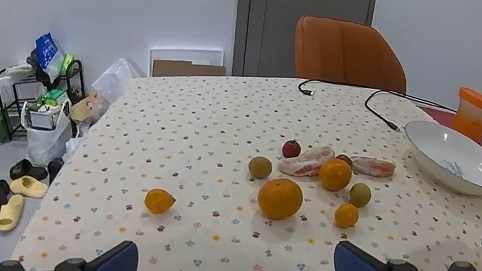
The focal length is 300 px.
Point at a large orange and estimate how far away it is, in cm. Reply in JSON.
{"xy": [279, 197], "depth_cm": 27.8}
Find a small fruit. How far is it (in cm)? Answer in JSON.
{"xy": [346, 215], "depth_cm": 28.3}
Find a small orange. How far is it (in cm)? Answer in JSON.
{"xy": [335, 173], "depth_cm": 32.5}
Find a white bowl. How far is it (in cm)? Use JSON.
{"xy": [444, 153], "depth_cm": 44.3}
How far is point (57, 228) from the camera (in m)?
0.252
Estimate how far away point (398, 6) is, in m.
1.327
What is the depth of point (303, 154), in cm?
38.6
